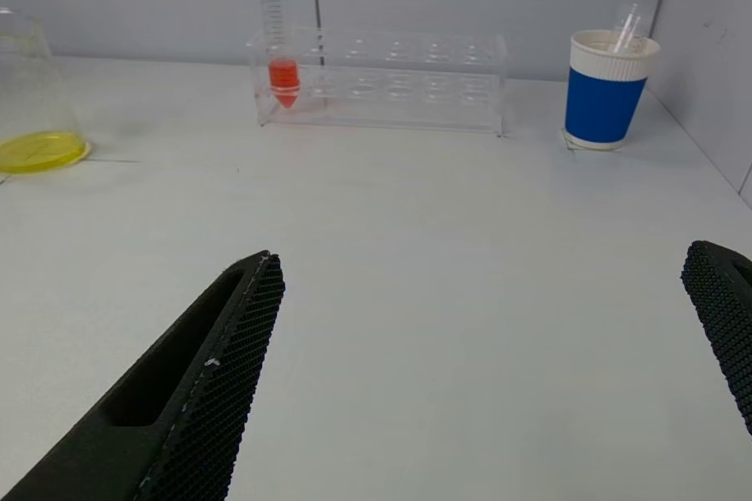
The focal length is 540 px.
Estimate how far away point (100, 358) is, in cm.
27.7
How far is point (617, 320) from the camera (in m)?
0.319
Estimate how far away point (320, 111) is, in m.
0.527
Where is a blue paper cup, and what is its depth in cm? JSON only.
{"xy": [607, 75], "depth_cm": 45.3}
